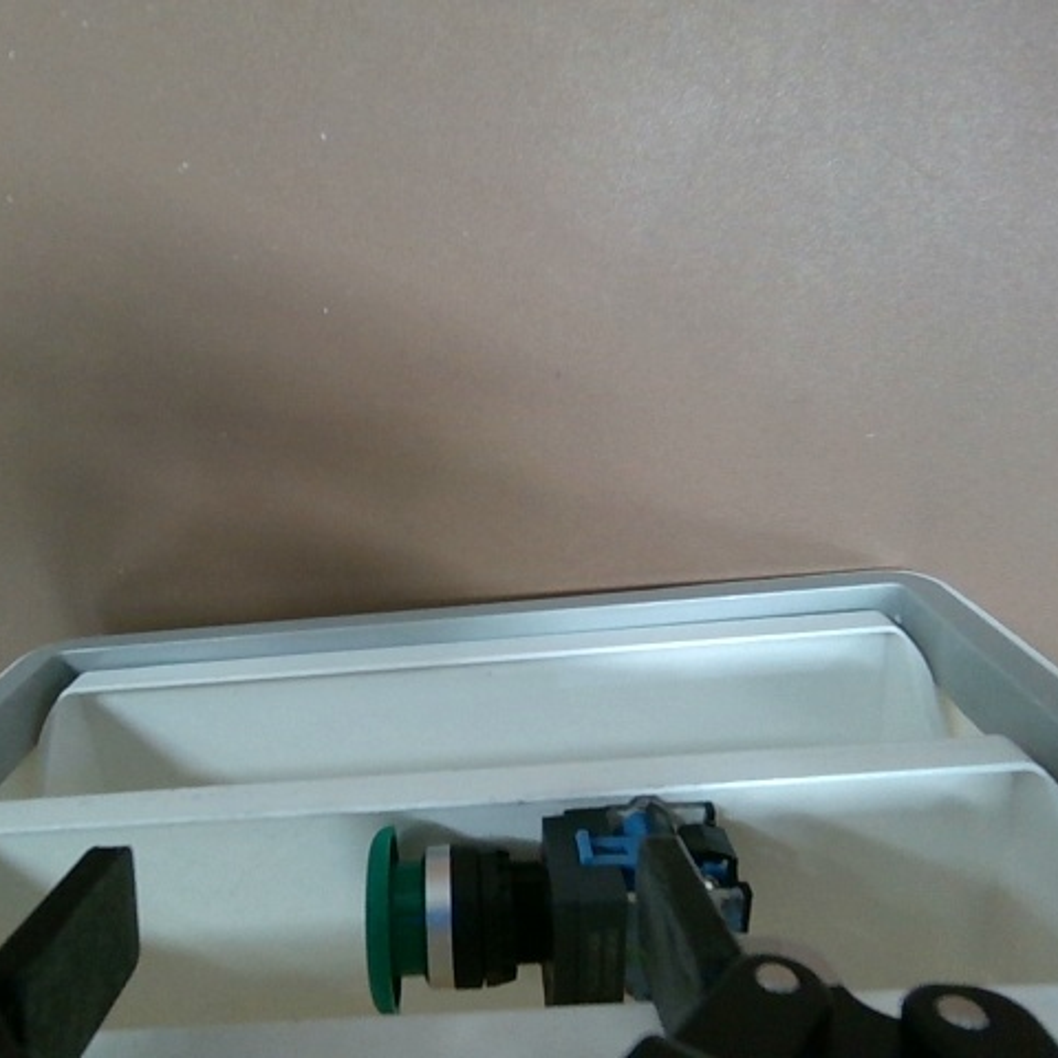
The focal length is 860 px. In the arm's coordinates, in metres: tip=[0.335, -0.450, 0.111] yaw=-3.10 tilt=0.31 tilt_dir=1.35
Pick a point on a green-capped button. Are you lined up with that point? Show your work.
Green-capped button: at (461, 918)
Spot straight below the gripper: (392, 861)
Gap right in the picture: about 0.013 m
Gap up in the picture: about -0.013 m
Picture right, in the arm's axes = (cos(yaw), sin(yaw)) = (cos(-3.10), sin(-3.10)) = (-0.999, -0.042)
Picture up, in the arm's axes = (-sin(yaw), cos(yaw)) = (0.042, -0.999)
Move = gap right * picture right + gap up * picture up = 0.013 * (-0.999, -0.042) + (-0.013) * (0.042, -0.999) = (-0.014, 0.012) m
Goal = tip + move = (0.335, -0.450) + (-0.014, 0.012) = (0.321, -0.438) m
Length of the move = sqrt((-0.014)^2 + 0.012^2) = 0.018 m
Lined up (within 0.02 m)? 0.018 < 0.02, so yes
